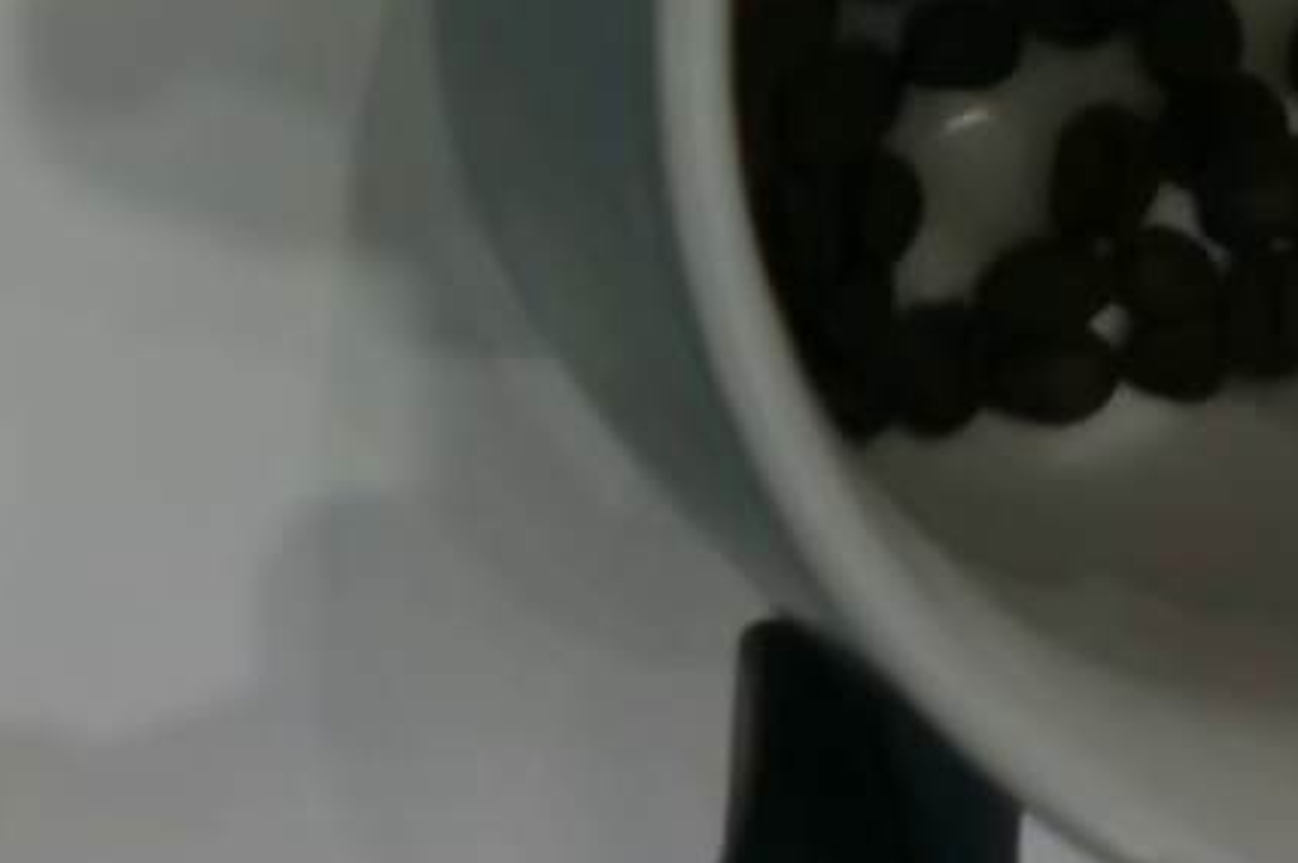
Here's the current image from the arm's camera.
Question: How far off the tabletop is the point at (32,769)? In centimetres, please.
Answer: It's 0.0 cm up.

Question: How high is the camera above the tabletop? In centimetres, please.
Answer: The camera is at 16.5 cm.

